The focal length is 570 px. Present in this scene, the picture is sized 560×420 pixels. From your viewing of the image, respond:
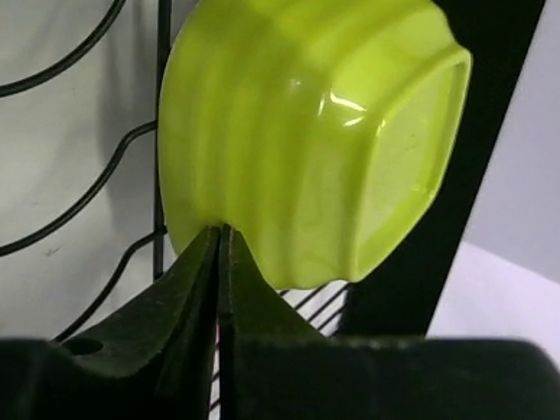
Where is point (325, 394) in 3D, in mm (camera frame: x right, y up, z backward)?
(3, -10, -33)

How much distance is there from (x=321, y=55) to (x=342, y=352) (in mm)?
107

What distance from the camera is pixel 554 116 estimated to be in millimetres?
369

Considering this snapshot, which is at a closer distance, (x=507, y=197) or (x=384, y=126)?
(x=384, y=126)

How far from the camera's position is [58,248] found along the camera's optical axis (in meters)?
0.165

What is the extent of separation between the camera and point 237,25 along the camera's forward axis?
138 mm

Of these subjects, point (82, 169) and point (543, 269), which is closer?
point (82, 169)

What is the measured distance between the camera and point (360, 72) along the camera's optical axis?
0.134 meters

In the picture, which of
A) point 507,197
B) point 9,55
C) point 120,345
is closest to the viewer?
point 120,345

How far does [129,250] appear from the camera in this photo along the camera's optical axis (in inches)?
7.45

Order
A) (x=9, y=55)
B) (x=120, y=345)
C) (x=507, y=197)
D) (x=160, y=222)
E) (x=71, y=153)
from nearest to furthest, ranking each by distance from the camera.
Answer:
(x=120, y=345), (x=9, y=55), (x=71, y=153), (x=160, y=222), (x=507, y=197)

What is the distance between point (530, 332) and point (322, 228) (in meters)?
0.331

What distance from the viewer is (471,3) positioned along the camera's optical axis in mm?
226

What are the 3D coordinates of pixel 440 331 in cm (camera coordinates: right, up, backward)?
(11.6, -8.7, -42.7)

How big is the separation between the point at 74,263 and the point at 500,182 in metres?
0.341

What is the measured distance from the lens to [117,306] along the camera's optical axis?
196 mm

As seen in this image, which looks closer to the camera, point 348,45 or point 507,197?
point 348,45

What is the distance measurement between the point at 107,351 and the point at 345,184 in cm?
8.2

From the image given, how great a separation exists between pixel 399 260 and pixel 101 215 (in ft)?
0.582

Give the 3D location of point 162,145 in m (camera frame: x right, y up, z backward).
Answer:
(-0.032, 0.018, -0.153)

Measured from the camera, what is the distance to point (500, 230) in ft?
1.483

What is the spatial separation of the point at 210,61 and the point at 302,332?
0.261ft

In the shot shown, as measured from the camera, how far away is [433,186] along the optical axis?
18.9 centimetres
